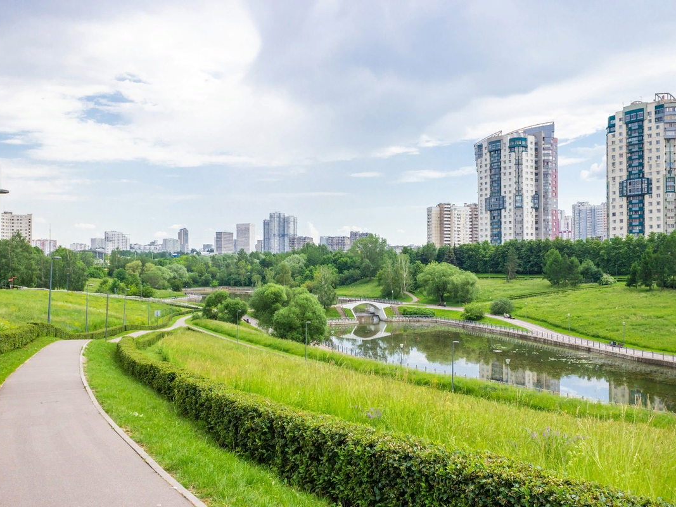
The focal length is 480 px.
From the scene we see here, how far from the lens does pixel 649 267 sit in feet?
215

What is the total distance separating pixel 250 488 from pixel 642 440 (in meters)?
5.65

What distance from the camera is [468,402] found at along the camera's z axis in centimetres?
1056

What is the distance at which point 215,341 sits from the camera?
33287mm

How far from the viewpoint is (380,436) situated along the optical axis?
21.2 feet

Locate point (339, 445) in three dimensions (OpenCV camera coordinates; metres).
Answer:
(0.03, 2.69, 6.66)

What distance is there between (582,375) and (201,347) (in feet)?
98.6

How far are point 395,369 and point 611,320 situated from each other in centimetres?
4316

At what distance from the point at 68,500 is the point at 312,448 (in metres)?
3.30

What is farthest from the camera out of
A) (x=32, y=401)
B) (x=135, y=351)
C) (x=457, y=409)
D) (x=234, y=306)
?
(x=234, y=306)

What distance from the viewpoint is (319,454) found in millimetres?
6988

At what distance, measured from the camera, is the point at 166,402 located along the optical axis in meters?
12.3

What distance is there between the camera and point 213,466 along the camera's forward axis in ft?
24.3

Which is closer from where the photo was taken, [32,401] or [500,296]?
[32,401]

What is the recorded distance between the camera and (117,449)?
8.27 m

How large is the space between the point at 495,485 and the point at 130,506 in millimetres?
4519

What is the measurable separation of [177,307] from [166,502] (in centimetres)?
7318

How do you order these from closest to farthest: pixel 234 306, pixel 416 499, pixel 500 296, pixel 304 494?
pixel 416 499 < pixel 304 494 < pixel 234 306 < pixel 500 296

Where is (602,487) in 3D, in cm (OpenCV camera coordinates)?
(267, 237, 481)

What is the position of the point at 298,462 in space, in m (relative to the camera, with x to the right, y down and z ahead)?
(-0.61, 3.18, 7.24)

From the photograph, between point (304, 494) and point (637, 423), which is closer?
point (304, 494)

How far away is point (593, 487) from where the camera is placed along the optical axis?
481 cm

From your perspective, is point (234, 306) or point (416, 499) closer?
point (416, 499)
